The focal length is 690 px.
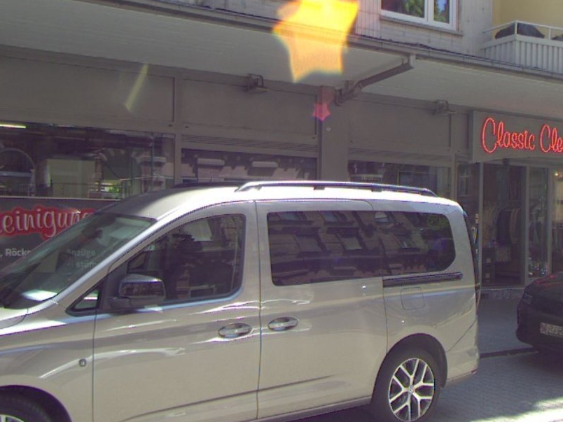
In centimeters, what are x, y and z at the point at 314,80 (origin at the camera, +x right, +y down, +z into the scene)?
(52, -197, 1078)

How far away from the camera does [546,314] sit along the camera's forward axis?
758cm

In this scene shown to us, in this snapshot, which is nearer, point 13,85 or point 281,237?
point 281,237

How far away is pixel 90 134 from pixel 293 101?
5.02 metres

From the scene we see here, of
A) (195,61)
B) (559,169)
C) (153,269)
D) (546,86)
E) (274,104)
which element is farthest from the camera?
(559,169)

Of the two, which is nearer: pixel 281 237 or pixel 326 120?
pixel 281 237

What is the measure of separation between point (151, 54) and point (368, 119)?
3851mm

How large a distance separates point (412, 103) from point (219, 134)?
3.71 m

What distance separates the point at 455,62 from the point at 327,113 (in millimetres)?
2131

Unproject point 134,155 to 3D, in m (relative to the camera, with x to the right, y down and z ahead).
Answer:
(-4.24, -1.55, 19.96)

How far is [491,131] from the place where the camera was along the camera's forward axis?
41.5ft

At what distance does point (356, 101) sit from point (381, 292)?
636cm

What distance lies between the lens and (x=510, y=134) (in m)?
12.9

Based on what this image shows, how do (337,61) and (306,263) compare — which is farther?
(337,61)

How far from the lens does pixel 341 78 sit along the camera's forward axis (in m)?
10.7

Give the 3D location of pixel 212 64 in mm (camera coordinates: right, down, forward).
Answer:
(-987, -2008, 9871)

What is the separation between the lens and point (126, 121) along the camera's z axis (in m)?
9.34

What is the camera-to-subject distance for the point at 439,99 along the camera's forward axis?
12.1 meters

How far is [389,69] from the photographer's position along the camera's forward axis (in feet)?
33.6

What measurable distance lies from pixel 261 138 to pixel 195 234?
617 cm

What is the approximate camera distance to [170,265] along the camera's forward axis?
14.1 feet

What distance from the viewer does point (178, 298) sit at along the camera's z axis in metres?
4.18

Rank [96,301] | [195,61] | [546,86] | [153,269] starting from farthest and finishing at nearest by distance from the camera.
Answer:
[546,86] → [195,61] → [153,269] → [96,301]
